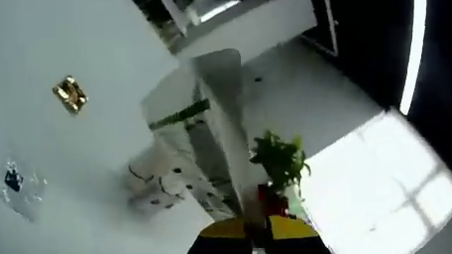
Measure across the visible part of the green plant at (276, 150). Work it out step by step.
True size ≈ 32.5 cm
Edges: (264, 134), (299, 181)
Size in the image = √((299 - 264)² + (181 - 134)²) = 59 px
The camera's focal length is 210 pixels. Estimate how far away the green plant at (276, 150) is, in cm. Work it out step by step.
Depth = focal length × true size / size in the image = 210 × 32.5 / 59 = 115.7 cm
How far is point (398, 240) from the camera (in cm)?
158.7
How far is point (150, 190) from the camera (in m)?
0.276
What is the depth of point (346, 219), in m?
1.977
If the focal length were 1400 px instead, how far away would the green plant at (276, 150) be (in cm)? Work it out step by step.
Depth = focal length × true size / size in the image = 1400 × 32.5 / 59 = 771.2 cm
